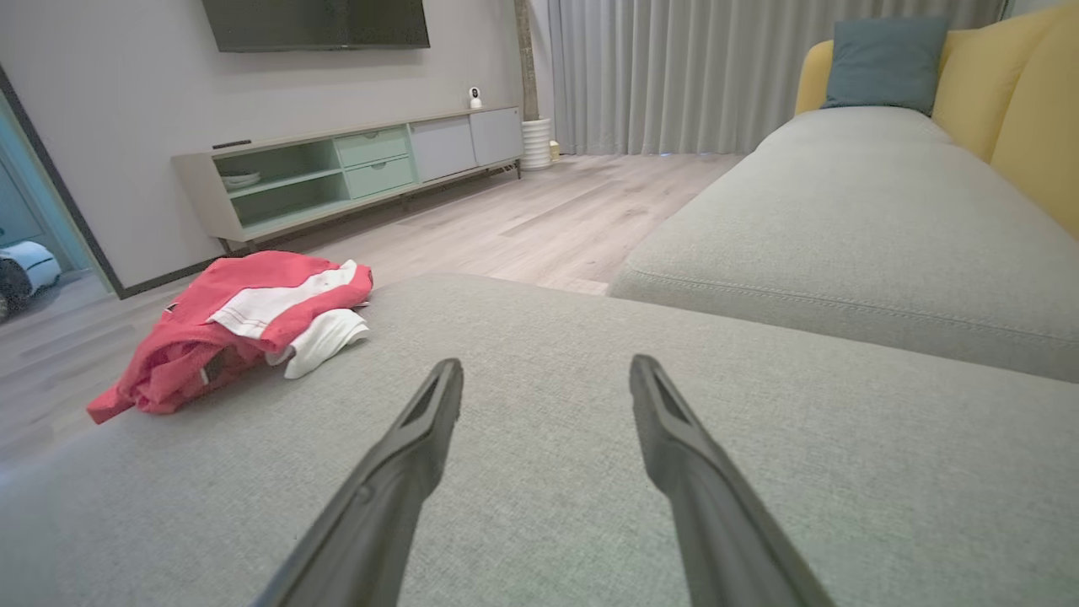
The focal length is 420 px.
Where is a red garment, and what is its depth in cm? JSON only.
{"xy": [264, 293], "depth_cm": 34.1}
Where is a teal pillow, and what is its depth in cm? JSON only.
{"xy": [886, 56], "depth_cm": 182.3}
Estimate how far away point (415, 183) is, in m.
2.35
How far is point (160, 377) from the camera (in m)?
0.29
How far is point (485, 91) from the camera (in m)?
3.03
